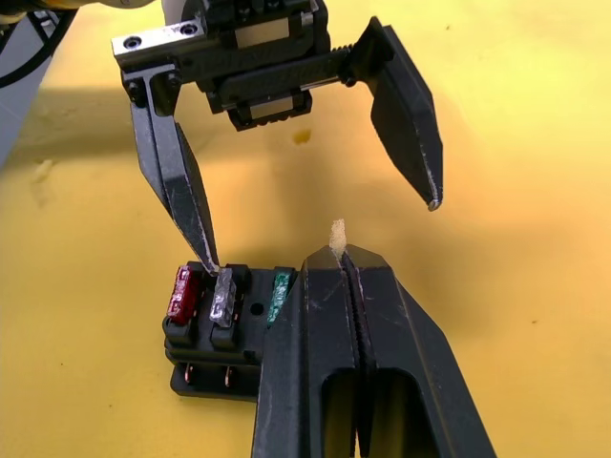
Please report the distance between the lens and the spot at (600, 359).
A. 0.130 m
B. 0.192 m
A

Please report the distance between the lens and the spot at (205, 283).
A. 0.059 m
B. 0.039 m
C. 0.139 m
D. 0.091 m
C

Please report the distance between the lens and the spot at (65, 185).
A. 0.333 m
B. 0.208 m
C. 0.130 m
B

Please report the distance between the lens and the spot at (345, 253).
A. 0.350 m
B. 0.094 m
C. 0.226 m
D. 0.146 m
B

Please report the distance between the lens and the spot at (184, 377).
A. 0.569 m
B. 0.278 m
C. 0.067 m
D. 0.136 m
D

